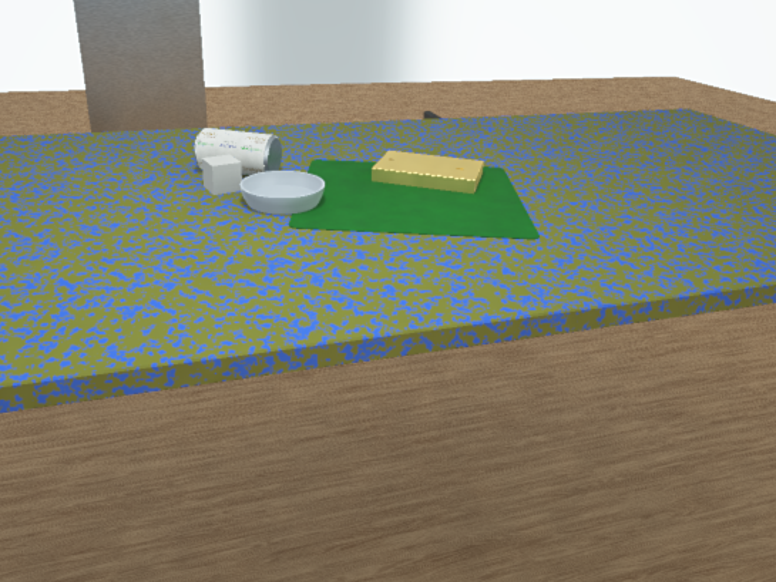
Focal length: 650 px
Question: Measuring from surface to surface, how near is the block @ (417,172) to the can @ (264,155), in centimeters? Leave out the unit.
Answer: 14.7

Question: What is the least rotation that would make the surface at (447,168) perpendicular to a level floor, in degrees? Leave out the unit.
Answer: 90

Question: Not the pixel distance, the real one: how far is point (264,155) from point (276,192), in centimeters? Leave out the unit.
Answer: 7.7

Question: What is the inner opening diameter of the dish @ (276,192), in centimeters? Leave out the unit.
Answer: 11.2

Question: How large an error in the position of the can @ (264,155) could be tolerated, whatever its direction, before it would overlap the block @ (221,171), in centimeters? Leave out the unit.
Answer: 1.2

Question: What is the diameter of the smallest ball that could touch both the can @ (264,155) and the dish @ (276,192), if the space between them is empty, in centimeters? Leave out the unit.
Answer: 2.8

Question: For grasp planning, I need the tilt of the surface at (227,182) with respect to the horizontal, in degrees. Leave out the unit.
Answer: 90

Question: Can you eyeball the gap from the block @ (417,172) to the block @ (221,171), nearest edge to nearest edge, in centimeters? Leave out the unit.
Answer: 20.0

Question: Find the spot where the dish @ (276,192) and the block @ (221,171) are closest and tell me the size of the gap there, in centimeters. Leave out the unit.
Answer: 1.9

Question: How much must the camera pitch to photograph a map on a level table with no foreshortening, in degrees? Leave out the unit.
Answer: 62

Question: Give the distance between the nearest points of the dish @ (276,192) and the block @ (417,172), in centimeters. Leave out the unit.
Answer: 10.4

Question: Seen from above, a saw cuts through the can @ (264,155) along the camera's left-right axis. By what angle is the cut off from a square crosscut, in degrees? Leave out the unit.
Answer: 79

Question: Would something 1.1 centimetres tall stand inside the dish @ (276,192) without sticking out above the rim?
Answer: Yep

